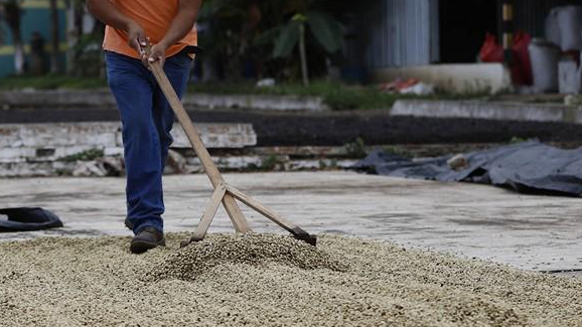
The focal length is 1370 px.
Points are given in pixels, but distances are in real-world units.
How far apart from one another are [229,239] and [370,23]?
18455mm

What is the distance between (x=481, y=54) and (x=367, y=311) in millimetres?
16204

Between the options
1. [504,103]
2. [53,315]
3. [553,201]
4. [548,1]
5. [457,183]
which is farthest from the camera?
[548,1]

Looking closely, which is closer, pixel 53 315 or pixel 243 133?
pixel 53 315

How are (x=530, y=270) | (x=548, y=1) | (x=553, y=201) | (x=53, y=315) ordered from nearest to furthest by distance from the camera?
(x=53, y=315) → (x=530, y=270) → (x=553, y=201) → (x=548, y=1)

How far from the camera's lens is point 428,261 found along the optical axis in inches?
186

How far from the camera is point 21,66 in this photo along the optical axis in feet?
92.7

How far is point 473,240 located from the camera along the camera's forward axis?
221 inches

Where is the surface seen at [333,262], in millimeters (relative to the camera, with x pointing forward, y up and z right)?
(4576, -327, 142)

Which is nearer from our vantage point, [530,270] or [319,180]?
[530,270]

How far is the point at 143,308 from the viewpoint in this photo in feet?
12.7

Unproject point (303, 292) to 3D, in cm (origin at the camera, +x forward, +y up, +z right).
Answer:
(396, -37, 4)

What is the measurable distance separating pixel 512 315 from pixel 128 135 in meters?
2.17

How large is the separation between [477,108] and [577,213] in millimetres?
8754

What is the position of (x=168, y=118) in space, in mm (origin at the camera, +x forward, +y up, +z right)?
(5600, 186, -502)

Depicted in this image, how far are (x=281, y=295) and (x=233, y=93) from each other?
57.4ft

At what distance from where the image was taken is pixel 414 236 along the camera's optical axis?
580 cm

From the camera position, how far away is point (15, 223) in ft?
20.7

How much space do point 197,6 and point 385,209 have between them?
7.07ft

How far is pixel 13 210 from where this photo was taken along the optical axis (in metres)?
6.43

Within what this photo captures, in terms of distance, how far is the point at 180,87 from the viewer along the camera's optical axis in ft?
18.0

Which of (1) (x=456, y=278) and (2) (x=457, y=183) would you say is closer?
(1) (x=456, y=278)

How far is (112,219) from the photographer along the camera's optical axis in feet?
22.5
